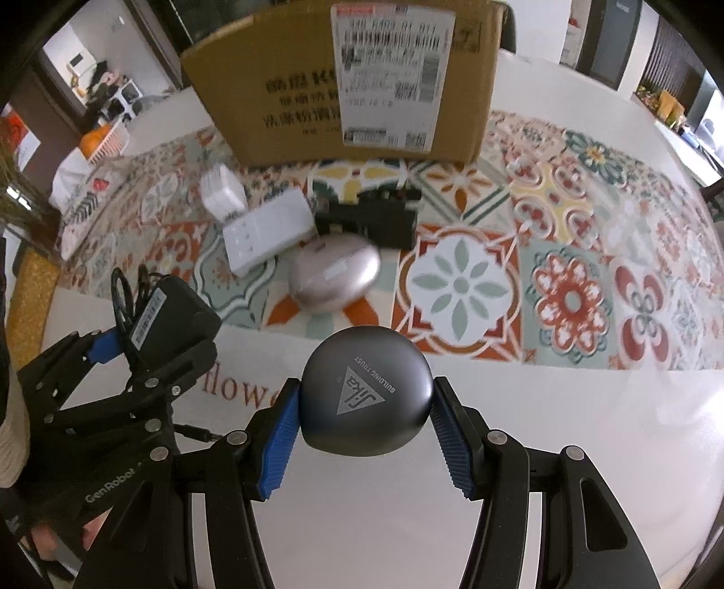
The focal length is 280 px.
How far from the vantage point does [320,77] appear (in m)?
0.145

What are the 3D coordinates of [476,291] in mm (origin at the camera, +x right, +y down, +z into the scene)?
(76, -14, 181)

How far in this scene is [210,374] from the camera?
189 millimetres

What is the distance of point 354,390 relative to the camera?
0.332 feet

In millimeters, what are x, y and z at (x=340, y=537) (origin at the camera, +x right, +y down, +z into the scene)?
(-17, 152, 142)

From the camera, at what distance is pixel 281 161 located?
23.9 cm

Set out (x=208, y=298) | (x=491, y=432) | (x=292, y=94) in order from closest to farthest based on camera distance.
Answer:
(x=491, y=432), (x=292, y=94), (x=208, y=298)

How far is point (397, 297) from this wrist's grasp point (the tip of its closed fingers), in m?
0.077

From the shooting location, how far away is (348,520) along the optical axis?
0.146m

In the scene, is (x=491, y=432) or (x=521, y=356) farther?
(x=521, y=356)

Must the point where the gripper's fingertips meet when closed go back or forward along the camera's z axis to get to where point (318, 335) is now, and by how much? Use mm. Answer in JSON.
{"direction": "forward", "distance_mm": 57}

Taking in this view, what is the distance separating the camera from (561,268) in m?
0.177

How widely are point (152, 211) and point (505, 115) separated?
45.5 cm

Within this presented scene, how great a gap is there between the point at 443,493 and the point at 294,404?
11.7 centimetres

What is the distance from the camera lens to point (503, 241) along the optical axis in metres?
0.189

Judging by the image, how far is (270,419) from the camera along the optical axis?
0.087 m

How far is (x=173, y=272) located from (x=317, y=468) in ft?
0.731

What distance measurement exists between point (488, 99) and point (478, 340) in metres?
0.174

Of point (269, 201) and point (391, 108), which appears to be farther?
point (269, 201)

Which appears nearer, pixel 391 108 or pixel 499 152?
pixel 391 108

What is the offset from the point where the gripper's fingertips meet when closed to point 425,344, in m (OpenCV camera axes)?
(0.037, -0.016, 0.046)

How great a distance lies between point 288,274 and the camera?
0.575ft

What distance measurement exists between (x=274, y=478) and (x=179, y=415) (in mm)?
169

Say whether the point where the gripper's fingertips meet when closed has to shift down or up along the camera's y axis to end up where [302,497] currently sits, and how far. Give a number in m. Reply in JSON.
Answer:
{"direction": "down", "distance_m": 0.088}

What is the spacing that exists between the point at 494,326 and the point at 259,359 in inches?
6.45

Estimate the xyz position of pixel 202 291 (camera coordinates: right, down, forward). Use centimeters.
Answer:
(-14.3, -1.8, 21.3)

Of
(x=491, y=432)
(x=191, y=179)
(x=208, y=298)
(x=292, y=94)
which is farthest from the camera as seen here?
(x=191, y=179)
